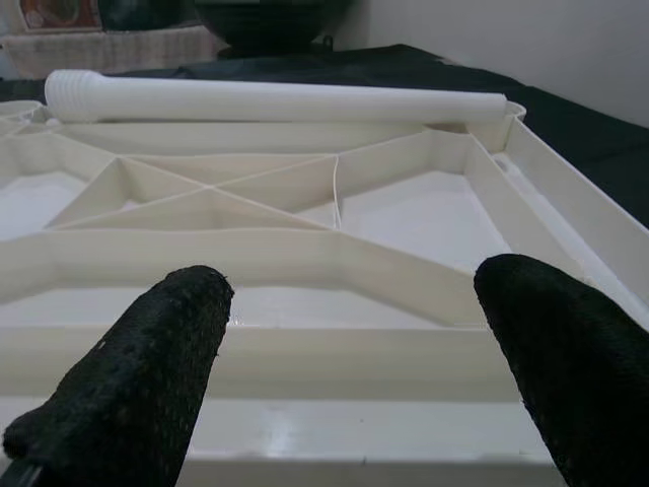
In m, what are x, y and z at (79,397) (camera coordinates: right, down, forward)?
(-0.033, 0.020, 0.056)

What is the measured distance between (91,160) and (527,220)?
0.32 meters

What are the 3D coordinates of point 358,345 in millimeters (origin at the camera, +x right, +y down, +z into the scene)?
(13, 39, 162)

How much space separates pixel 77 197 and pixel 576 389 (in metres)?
0.28

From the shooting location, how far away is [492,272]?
0.09 m

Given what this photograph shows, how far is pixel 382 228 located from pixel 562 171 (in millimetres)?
147

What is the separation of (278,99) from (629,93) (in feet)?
1.31

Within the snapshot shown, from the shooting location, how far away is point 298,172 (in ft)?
0.96

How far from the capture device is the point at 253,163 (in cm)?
31.1

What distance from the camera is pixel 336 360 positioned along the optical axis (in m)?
0.17

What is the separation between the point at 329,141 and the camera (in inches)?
13.75

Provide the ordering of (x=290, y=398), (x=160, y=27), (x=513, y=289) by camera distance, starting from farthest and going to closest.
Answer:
(x=160, y=27) → (x=290, y=398) → (x=513, y=289)

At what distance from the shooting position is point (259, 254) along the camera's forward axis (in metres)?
0.22

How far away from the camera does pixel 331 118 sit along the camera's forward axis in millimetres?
341

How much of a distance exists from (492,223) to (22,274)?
0.941 ft

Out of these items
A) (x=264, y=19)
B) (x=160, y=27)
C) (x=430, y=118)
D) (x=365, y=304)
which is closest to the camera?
(x=365, y=304)

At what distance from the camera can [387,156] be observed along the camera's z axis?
0.31 meters

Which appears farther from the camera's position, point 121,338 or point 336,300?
point 336,300

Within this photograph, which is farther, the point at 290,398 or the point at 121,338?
the point at 290,398

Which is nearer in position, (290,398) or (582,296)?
(582,296)

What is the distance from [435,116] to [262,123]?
151 millimetres

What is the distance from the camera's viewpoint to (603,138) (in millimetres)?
396

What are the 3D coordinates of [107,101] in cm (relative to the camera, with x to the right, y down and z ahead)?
(-18.2, -12.2, 34.5)
